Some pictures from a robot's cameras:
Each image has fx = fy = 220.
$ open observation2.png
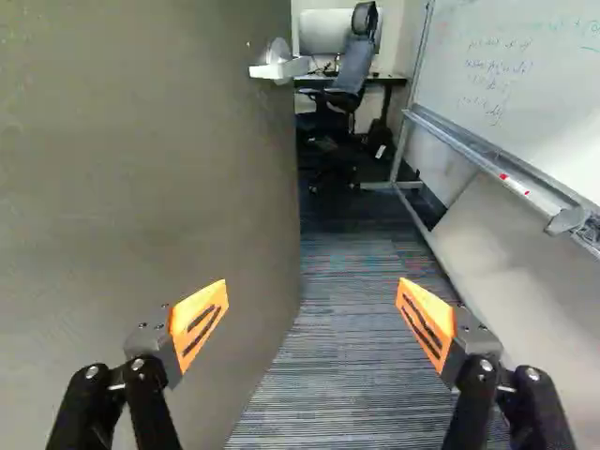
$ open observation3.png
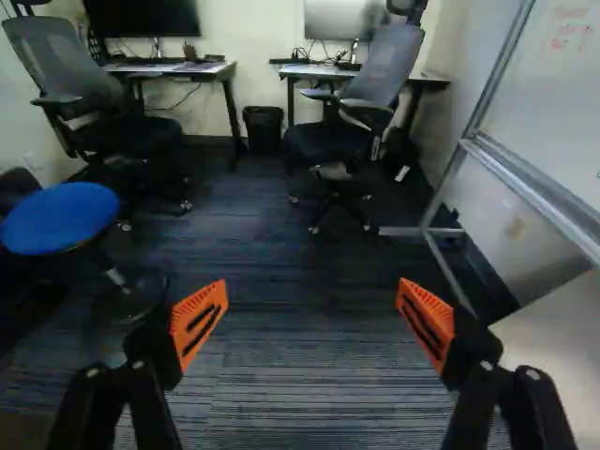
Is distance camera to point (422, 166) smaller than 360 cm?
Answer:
yes
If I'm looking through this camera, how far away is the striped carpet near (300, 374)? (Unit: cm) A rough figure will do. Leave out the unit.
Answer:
89
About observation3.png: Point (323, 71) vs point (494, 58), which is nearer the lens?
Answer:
point (494, 58)
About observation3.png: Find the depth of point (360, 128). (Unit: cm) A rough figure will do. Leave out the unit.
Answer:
136
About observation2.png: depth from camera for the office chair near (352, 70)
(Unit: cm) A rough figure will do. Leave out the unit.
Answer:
168
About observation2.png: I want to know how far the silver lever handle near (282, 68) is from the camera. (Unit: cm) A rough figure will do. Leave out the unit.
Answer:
39
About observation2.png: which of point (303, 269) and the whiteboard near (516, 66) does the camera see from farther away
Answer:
point (303, 269)
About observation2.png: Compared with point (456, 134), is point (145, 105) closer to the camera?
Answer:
yes
